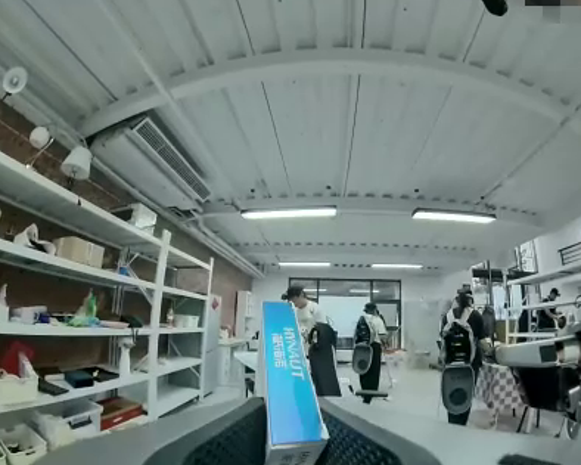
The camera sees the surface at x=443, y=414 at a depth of 1.78 metres.
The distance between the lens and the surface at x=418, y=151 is 2.10 metres.
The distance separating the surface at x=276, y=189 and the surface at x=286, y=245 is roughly 2.02 metres.
